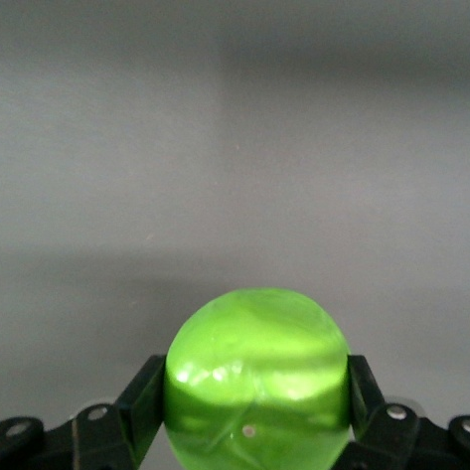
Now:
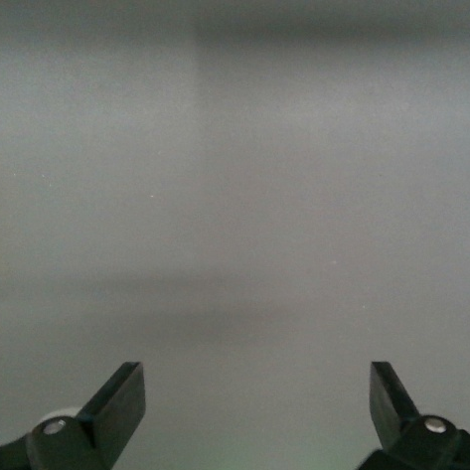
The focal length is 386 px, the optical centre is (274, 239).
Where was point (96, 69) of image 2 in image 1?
[58, 100]
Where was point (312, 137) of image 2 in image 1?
[397, 230]
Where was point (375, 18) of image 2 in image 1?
out of view
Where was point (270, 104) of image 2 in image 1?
[336, 176]
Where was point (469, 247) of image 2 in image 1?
out of view
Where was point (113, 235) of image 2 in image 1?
[68, 362]
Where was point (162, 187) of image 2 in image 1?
[152, 292]
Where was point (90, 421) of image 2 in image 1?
on the gripper
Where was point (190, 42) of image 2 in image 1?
[215, 68]
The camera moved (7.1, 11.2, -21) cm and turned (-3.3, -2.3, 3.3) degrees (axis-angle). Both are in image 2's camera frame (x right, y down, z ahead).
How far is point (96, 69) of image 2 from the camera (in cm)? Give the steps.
Same point in image 1: (58, 100)
Lens distortion: small
With the camera's turn undone = (58, 100) rotated by (3.3, 2.3, -3.3) degrees = (65, 90)
Parallax in x = 65 - 96 = -31 px
Pixels from centre = 65 - 274 = -209 px
Depth = (focal length * move right - pixels from centre * move ahead) / parallax = (386 * 7.1 - (-209) * (-21)) / (-31) = (2740.6 - 4389) / (-31) = -1648.4 / (-31) = 53.2 cm
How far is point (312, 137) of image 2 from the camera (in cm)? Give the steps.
Same point in image 1: (397, 230)
Lens distortion: small
With the camera's turn undone = (397, 230) rotated by (3.3, 2.3, -3.3) degrees = (413, 200)
Parallax in x = 413 - 312 = 101 px
Pixels from centre = 413 - 274 = 139 px
Depth = (focal length * move right - pixels from centre * move ahead) / parallax = (386 * 7.1 - 139 * (-21)) / 101 = (2740.6 - (-2919)) / 101 = 5659.6 / 101 = 56.0 cm
